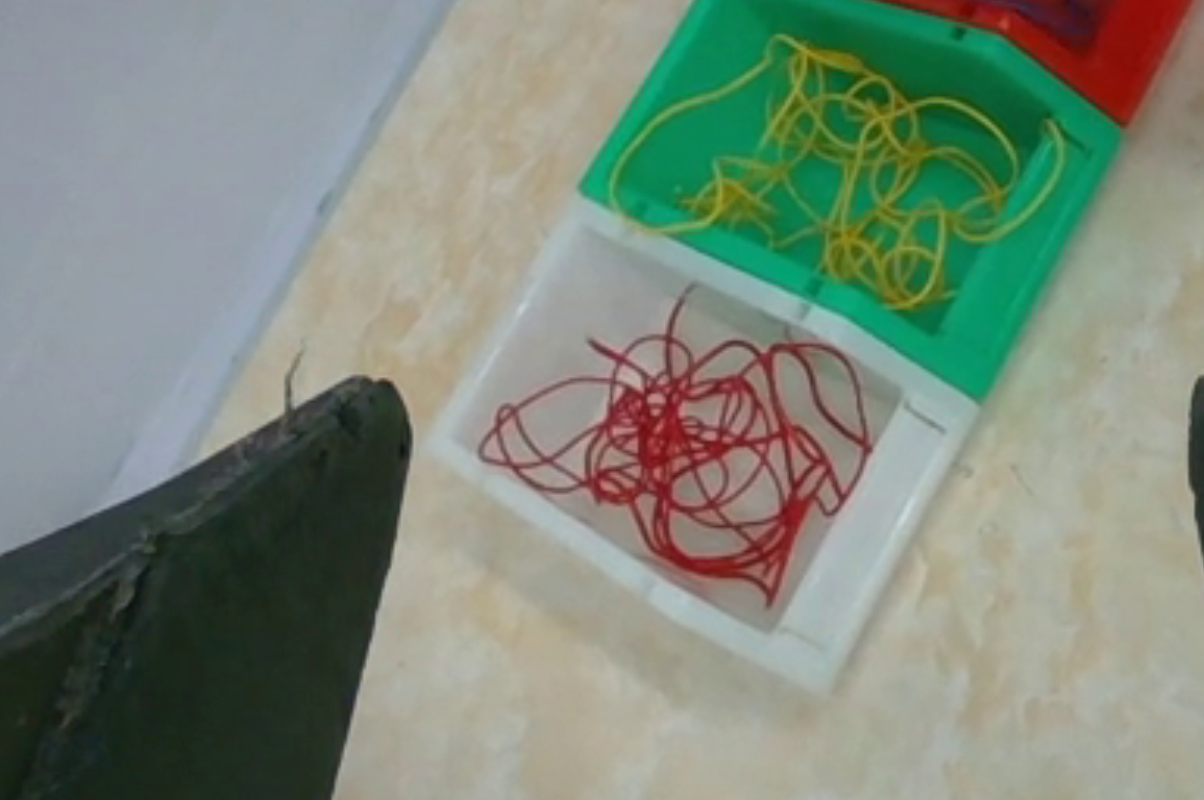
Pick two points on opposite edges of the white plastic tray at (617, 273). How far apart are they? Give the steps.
Real size ≈ 18.4 cm
Edge pixels: (501, 323), (903, 553)
Size in pixels = √((903 − 501)² + (553 − 323)²) = 463 px
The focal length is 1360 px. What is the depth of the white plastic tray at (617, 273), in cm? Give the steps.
Depth = focal length × real size ÷ size in pixels = 1360 × 18.4 ÷ 463 = 54.0 cm
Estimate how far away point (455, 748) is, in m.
0.563
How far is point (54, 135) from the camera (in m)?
0.635
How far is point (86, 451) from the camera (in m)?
0.691
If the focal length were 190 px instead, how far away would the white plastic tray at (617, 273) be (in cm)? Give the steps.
Depth = focal length × real size ÷ size in pixels = 190 × 18.4 ÷ 463 = 7.6 cm
